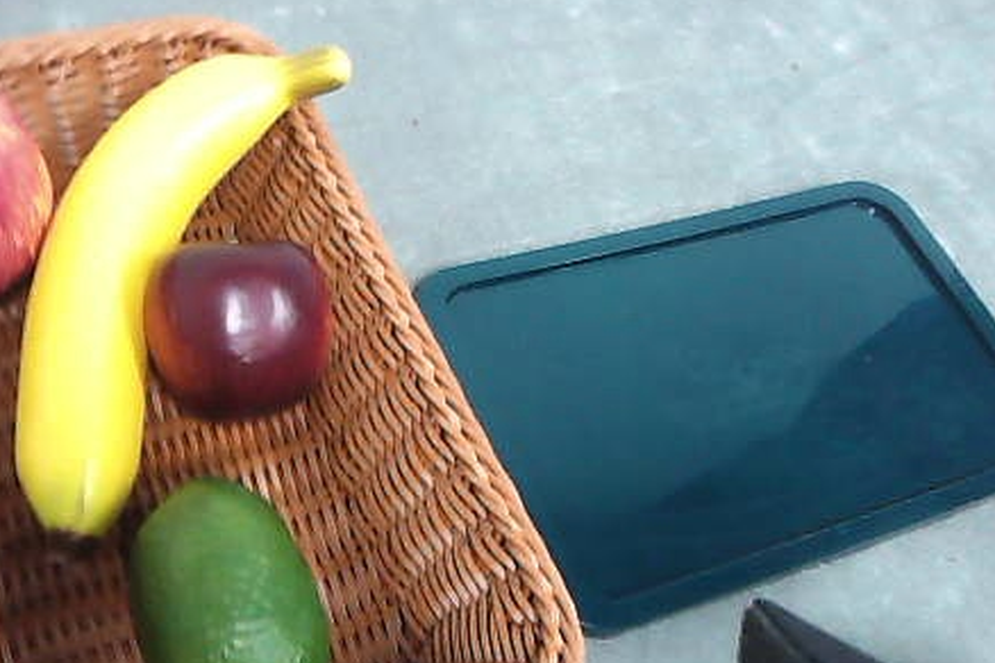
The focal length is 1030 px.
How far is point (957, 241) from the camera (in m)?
0.510
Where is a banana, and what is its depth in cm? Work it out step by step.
Location: (128, 205)
Opposite edges: (22, 484), (249, 54)
Size in the image = sqrt((249 - 22)^2 + (484 - 54)^2) = 486 px
Physical size: about 17.1 cm
Distance = focal length * physical size / size in the image = 1030 * 17.1 / 486 = 36.2 cm
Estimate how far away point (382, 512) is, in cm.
35.4
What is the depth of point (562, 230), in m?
0.464
